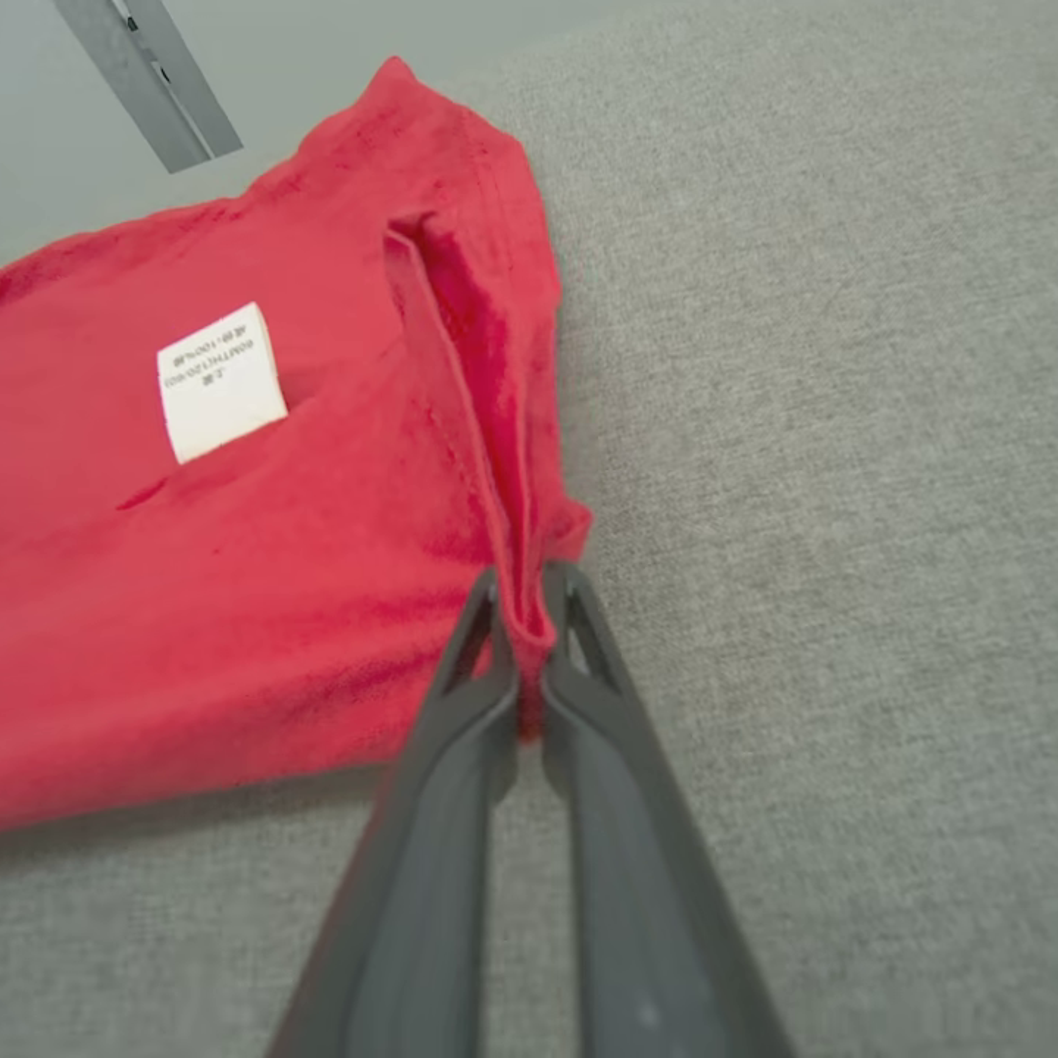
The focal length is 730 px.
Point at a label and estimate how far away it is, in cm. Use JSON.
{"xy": [219, 384], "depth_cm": 15.0}
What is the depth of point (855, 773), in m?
0.111
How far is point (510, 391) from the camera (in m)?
0.143
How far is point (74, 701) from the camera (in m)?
0.142
